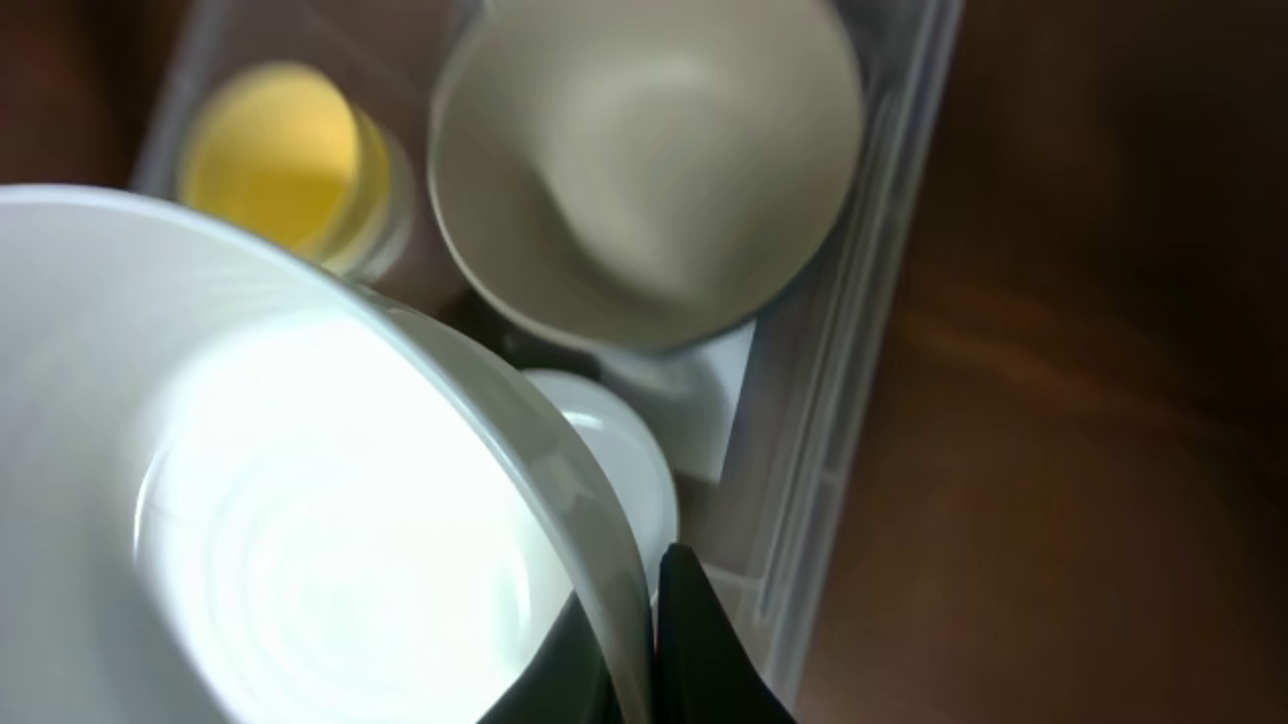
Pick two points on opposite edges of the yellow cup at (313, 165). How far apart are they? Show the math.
True size ≈ 7.9 cm
Opposite edges: (200, 114), (388, 200)
Size in pixels = √((388 - 200)² + (200 - 114)²) = 207 px
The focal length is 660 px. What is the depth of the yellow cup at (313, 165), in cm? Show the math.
Depth = focal length · true size / size in pixels = 660 · 7.9 / 207 = 25.2 cm
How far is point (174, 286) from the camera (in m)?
0.123
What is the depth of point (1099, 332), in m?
0.295
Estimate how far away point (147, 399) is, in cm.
13.1
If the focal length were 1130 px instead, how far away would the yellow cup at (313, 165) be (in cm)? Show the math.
Depth = focal length · true size / size in pixels = 1130 · 7.9 / 207 = 43.1 cm
